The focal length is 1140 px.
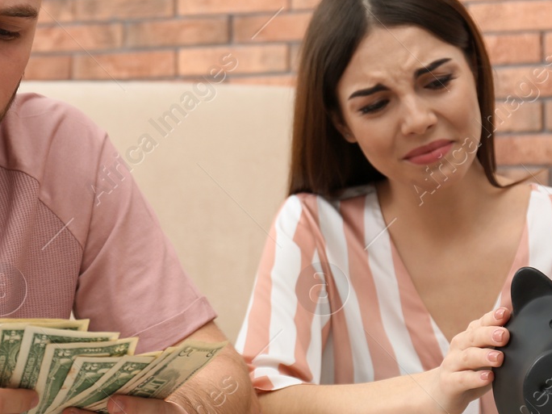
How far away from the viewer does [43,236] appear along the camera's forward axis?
5.50ft

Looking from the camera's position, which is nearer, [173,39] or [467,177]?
[467,177]

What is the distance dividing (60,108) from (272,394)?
1.84 feet

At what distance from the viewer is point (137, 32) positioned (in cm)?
373

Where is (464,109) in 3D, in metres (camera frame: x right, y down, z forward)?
(0.33, -0.17, 2.04)

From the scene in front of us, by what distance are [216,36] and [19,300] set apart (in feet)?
6.88

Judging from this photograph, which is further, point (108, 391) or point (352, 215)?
point (352, 215)

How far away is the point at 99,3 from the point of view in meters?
3.78

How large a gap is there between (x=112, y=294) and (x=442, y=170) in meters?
0.66

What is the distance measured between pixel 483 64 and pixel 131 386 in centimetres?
120

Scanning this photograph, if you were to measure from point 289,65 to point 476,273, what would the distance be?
157cm

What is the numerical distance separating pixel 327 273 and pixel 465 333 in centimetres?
60

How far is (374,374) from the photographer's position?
205cm

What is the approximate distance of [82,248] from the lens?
1.72 meters

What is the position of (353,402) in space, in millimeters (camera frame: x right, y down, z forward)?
(111, 285, 1719)

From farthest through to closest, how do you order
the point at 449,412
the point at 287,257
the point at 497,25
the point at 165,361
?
the point at 497,25, the point at 287,257, the point at 449,412, the point at 165,361

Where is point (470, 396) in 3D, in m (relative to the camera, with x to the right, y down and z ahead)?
(0.25, 0.24, 1.52)

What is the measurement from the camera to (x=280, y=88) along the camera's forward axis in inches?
118

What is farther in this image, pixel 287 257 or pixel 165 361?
pixel 287 257

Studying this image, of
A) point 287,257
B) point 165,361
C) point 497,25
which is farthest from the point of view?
point 497,25

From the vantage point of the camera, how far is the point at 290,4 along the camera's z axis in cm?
352

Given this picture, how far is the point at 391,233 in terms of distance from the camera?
214cm

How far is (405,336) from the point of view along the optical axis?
6.75 feet
